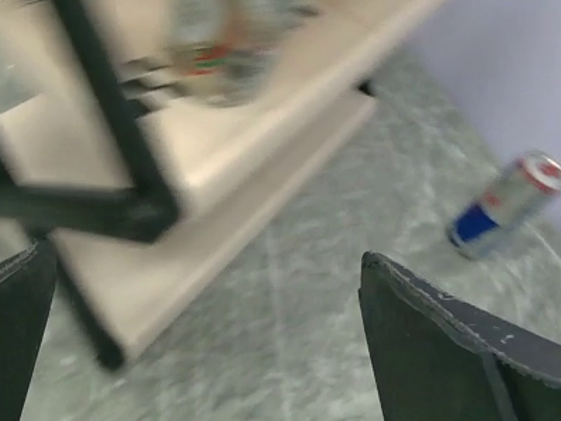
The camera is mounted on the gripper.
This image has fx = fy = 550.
The object referred to as the can seen at <530, 182> is roughly 14 centimetres long.
The can seen at <530, 182> is roughly 5 centimetres across.
Seen from the camera, the bottom tier lies at a depth of 45 centimetres.
